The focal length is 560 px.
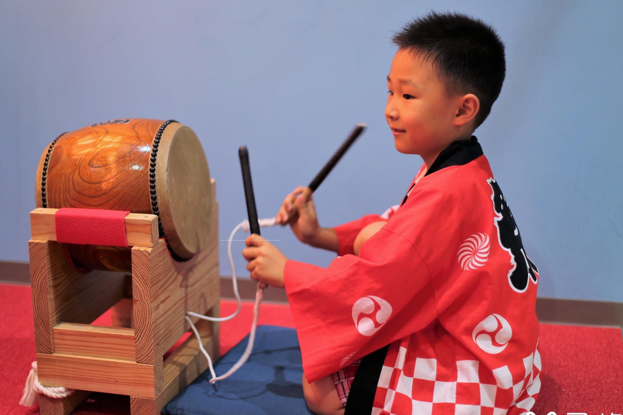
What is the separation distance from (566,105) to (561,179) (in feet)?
0.71

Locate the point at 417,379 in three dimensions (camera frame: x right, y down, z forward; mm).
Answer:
(200, 325, 1050)

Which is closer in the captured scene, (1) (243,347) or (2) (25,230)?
(1) (243,347)

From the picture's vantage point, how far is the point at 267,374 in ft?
4.37

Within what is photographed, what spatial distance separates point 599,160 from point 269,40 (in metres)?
1.06

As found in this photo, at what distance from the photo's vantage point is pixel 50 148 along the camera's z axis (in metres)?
1.18

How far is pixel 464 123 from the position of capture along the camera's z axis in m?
1.07

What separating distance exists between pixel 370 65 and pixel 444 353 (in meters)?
0.98

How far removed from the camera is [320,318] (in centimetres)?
105

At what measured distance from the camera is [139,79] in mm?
1860

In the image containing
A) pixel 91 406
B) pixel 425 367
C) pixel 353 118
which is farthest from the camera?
pixel 353 118

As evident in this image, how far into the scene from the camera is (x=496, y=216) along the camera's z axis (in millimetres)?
1051

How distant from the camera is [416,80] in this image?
3.40 ft

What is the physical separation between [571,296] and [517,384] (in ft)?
2.59

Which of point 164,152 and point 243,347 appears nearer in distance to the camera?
point 164,152

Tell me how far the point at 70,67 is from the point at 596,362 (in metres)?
1.84

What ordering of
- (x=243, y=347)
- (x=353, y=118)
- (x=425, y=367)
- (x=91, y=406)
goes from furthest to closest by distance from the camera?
(x=353, y=118) → (x=243, y=347) → (x=91, y=406) → (x=425, y=367)

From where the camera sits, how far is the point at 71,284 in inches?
48.4

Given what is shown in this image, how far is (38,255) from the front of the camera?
1.13 metres

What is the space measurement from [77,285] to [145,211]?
0.94 ft

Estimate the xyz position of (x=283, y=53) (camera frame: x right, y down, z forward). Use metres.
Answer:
(-0.09, -0.48, 1.76)

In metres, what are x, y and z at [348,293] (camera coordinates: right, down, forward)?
(0.07, 0.16, 1.02)

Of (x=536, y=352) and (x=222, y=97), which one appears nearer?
(x=536, y=352)
